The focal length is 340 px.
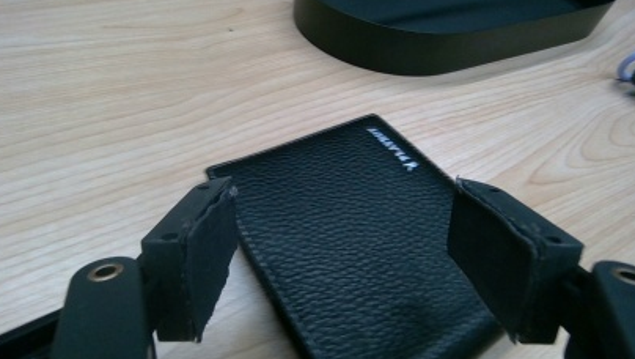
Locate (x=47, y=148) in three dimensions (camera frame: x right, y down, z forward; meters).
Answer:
(-0.128, -0.015, 0.159)

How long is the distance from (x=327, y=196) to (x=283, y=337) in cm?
5.7

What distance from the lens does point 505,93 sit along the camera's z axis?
23.0 centimetres

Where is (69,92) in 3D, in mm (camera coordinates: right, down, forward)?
(-137, -48, 186)

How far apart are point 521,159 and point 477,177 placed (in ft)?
0.111

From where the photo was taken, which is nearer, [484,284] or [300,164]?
[484,284]

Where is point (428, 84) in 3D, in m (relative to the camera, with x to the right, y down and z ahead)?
(0.073, -0.063, 0.228)

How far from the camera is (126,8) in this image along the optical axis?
0.815ft

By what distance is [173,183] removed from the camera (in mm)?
155

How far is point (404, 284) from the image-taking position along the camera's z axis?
122 mm

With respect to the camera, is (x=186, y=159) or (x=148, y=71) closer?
(x=186, y=159)

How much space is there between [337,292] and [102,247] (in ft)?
0.304

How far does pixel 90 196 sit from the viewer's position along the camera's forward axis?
14.5cm

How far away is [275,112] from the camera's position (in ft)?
0.634

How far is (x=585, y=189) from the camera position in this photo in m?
0.181

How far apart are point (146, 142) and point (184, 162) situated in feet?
0.080

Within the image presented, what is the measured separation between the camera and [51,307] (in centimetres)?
11.6

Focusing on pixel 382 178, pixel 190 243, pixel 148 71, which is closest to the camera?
pixel 190 243

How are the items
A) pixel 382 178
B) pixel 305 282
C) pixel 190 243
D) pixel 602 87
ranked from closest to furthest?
pixel 190 243 < pixel 305 282 < pixel 382 178 < pixel 602 87

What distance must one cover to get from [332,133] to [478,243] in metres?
0.098

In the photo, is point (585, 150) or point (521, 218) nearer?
point (521, 218)

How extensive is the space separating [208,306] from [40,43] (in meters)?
0.231

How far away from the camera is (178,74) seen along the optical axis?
0.675 feet
